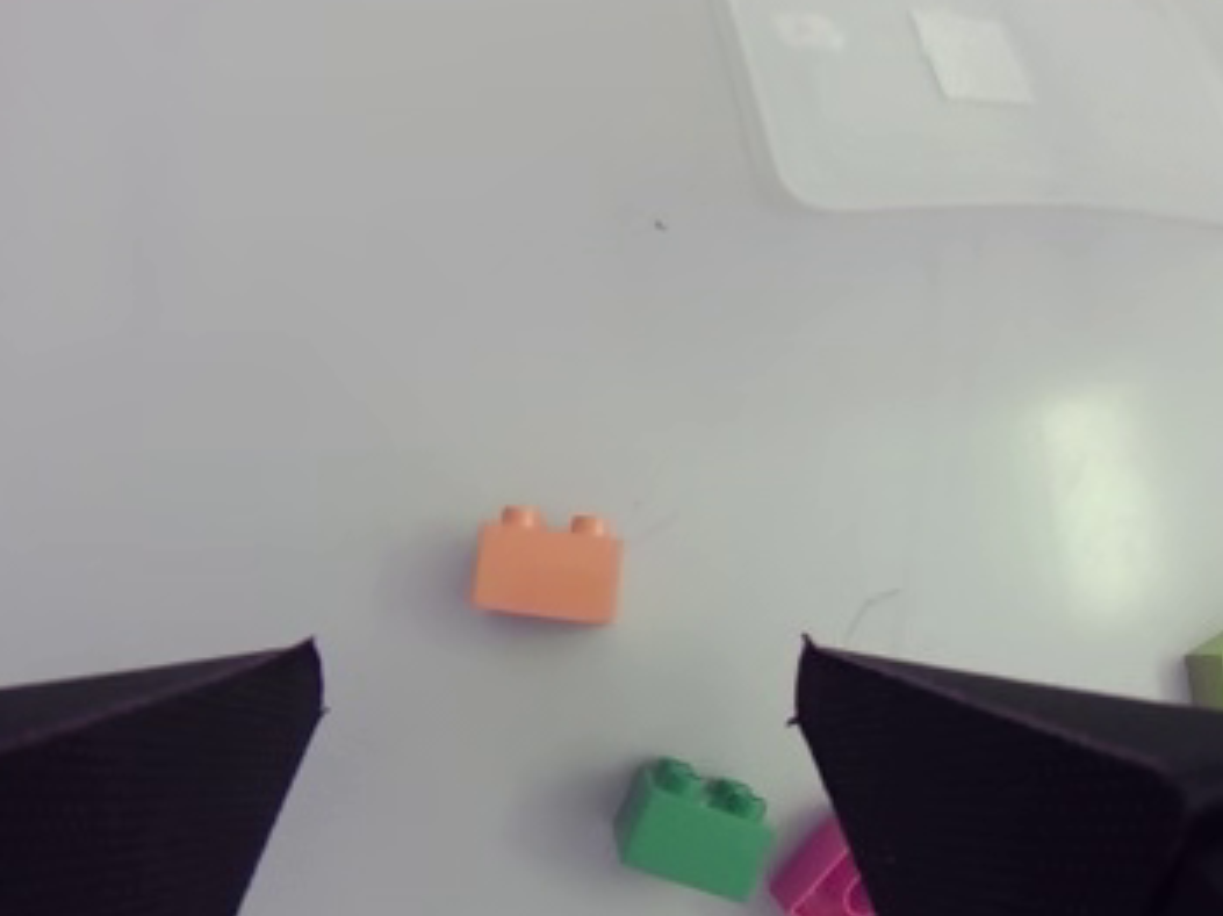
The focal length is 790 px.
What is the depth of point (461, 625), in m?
0.198
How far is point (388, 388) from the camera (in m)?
0.210
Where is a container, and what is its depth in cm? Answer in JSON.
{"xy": [1008, 67], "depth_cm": 22.9}
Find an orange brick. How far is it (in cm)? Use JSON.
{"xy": [552, 572], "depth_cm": 17.0}
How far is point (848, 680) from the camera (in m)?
0.093
